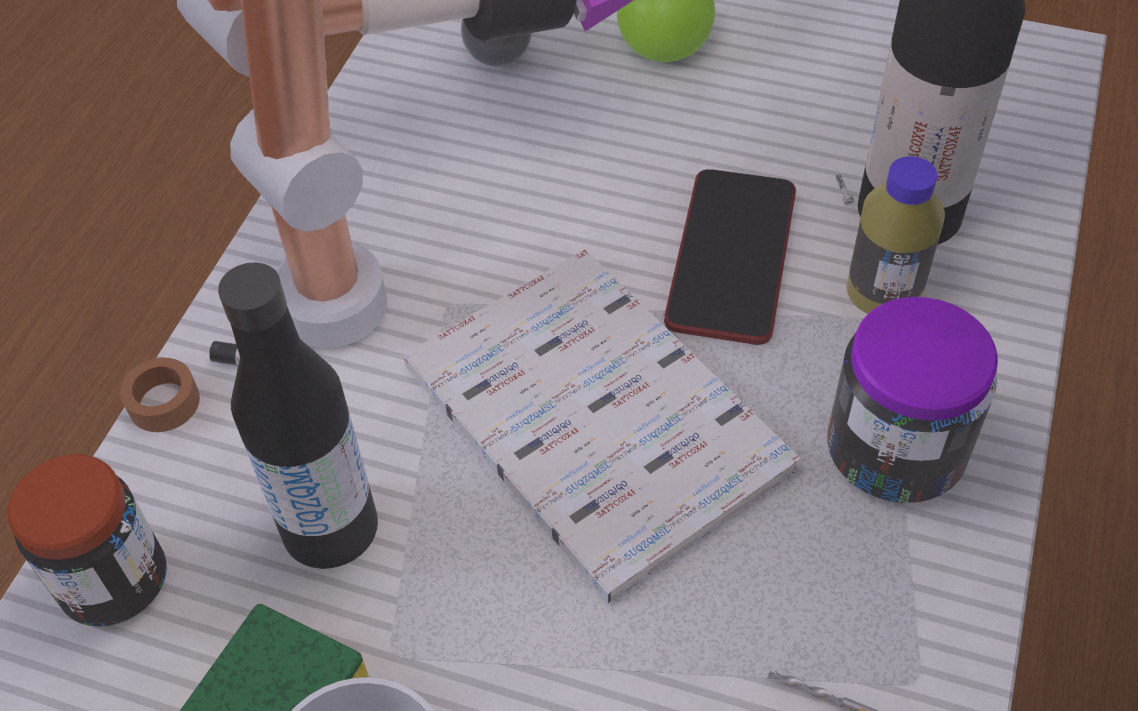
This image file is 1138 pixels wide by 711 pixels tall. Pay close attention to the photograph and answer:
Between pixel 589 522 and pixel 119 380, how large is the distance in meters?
1.127

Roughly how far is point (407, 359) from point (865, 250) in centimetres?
31.1

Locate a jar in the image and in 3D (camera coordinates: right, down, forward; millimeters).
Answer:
(87, 539), at (-260, 100, 727)

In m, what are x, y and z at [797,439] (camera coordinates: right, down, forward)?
(0.146, 0.054, 0.864)

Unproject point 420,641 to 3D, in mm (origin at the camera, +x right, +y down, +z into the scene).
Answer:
(-86, 167, 786)

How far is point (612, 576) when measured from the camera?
0.793 metres

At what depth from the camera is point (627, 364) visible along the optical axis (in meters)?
0.887

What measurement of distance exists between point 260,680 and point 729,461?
0.309 meters

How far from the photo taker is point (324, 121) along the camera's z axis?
794 millimetres

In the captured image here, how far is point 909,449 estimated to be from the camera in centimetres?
78.0

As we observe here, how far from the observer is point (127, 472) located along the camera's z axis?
0.863 metres

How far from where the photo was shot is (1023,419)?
86.9 cm

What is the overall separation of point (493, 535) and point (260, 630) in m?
0.153

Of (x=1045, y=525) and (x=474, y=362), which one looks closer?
(x=474, y=362)

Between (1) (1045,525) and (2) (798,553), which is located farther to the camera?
(1) (1045,525)

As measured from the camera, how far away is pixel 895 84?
0.868 m

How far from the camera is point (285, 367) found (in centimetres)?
68.3

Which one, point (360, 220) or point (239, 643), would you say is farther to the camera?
point (360, 220)
